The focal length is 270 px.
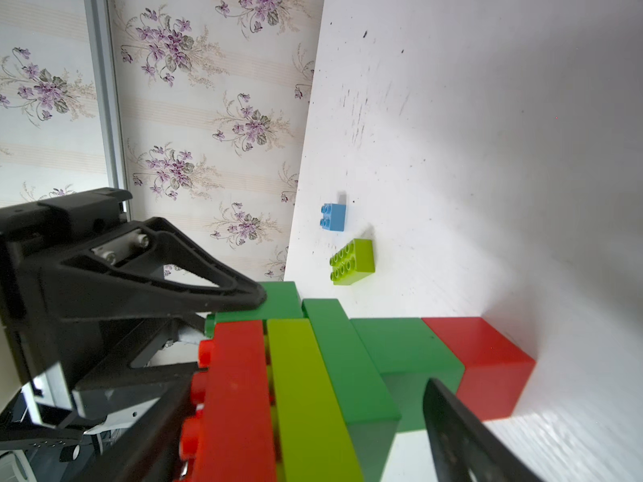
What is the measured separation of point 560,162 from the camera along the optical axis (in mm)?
117

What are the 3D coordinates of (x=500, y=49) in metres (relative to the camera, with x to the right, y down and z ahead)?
(0.092, -0.093, 0.145)

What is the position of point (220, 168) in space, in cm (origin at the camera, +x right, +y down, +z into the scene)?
(-23.8, -16.0, 62.1)

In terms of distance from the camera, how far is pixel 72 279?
0.327 ft

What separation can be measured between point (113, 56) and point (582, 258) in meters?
0.710

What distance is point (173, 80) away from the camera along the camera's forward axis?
530 mm

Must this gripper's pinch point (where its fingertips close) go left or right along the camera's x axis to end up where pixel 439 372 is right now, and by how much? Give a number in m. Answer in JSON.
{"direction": "right", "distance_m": 0.050}

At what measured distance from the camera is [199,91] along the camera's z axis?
1.798 ft

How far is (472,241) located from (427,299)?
49mm

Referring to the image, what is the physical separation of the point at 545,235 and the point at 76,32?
28.45 inches

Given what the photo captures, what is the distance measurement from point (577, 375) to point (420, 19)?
0.751ft

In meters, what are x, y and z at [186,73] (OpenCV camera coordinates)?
(-0.274, -0.316, 0.531)

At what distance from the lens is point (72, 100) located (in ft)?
1.628

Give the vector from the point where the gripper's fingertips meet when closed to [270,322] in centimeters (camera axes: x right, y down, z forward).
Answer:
(-1.6, -1.9, 1.5)

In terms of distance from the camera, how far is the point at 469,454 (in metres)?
0.073

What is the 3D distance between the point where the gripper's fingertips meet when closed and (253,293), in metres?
0.049

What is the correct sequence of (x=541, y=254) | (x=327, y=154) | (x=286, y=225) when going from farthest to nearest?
(x=286, y=225) → (x=327, y=154) → (x=541, y=254)

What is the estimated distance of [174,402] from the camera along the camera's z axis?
81mm

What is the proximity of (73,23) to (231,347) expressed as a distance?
674 millimetres

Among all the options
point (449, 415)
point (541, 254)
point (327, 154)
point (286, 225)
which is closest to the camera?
point (449, 415)

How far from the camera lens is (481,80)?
0.509ft

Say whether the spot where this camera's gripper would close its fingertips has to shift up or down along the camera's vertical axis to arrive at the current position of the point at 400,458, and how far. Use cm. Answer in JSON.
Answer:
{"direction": "down", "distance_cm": 9.9}

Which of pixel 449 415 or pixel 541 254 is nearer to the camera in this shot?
pixel 449 415

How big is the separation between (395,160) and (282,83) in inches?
17.89

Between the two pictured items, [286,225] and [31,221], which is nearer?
[31,221]

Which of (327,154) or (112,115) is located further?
(112,115)

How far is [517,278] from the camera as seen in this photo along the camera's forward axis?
0.131 metres
